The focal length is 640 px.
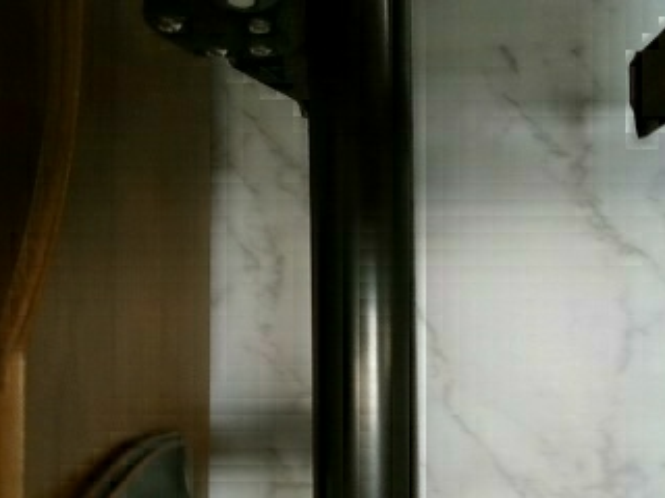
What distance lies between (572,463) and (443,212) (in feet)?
0.287

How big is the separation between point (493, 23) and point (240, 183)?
0.096 metres

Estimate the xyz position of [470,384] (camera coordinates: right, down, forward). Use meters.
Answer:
(0.044, 0.043, 0.203)

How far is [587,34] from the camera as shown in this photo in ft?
0.655

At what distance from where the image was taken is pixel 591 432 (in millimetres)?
198

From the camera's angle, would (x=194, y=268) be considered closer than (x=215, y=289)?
Yes

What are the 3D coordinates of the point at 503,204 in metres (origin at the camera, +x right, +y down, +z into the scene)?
(0.054, -0.014, 0.202)

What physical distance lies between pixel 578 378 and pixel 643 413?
0.022 metres

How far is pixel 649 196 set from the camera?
0.197 metres

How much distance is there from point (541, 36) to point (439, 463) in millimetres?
139

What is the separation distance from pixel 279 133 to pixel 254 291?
0.053 metres

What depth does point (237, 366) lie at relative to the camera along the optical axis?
0.211 metres

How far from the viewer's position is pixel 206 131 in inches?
8.04

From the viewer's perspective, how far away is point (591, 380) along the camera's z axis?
19.8cm

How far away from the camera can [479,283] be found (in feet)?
0.666

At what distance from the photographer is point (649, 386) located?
0.644ft

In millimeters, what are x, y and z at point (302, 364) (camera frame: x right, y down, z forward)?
(-10, 37, 209)

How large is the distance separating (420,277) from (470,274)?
1.6 cm

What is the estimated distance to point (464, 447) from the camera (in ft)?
0.665
